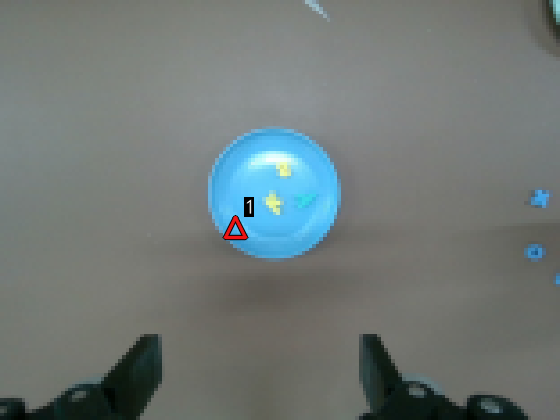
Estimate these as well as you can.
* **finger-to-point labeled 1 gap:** 37.0 cm
